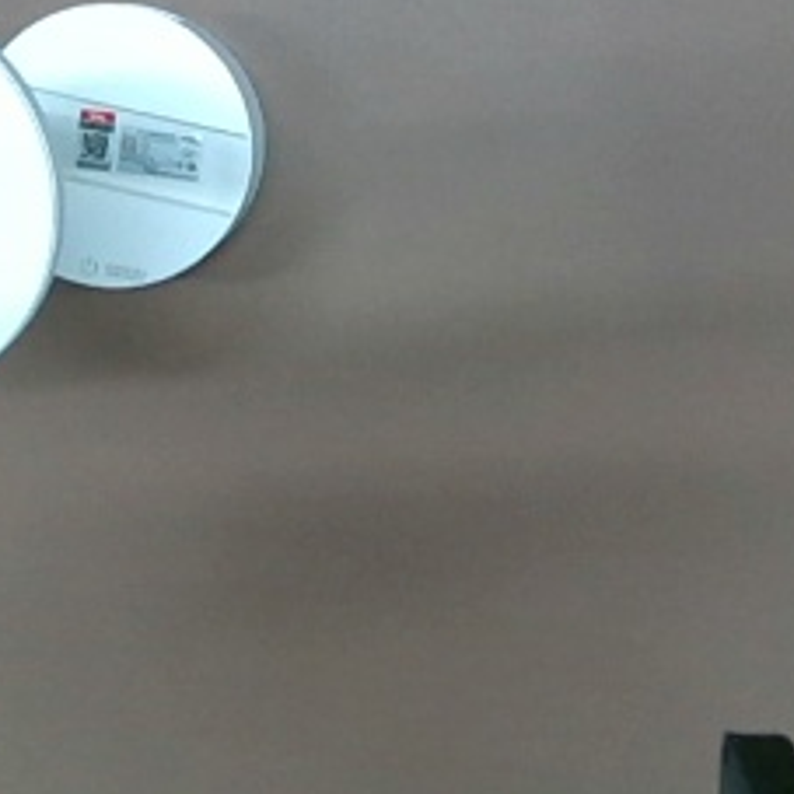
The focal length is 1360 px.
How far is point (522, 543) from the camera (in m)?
0.612
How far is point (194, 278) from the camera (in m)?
0.597
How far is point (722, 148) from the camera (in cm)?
58.2
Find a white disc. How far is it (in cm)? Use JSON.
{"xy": [155, 117], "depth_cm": 56.0}
